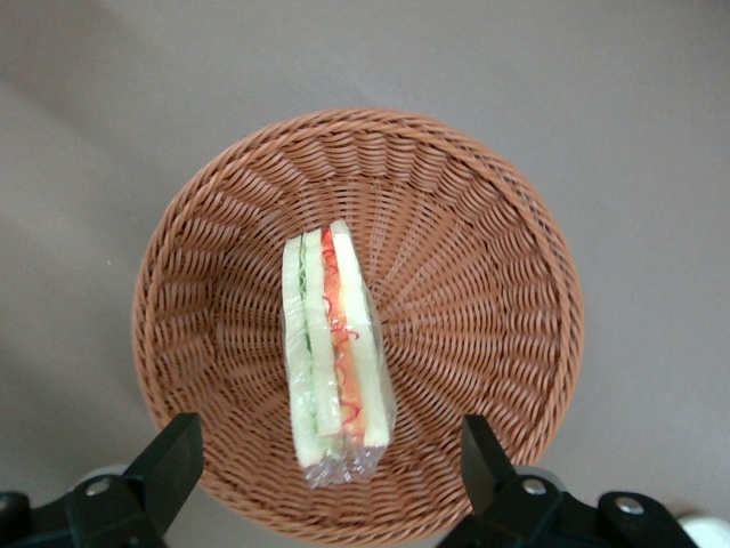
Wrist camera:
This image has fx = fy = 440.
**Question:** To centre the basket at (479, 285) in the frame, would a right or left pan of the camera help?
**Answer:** Right.

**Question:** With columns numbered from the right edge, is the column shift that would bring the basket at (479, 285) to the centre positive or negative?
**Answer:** Positive.

